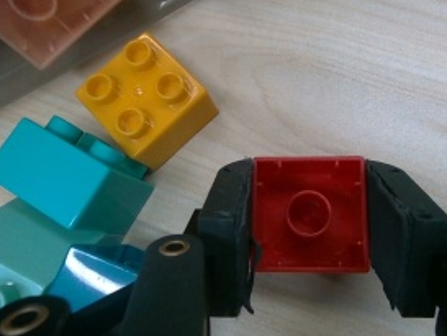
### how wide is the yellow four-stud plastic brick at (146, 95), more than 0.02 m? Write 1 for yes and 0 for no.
1

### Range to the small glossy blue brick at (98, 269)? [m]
0.089

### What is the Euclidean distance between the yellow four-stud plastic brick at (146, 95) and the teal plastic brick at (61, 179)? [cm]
3.5

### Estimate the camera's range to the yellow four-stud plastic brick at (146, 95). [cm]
11.3

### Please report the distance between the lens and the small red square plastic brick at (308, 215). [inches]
3.7

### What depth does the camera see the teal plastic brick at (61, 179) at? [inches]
3.8

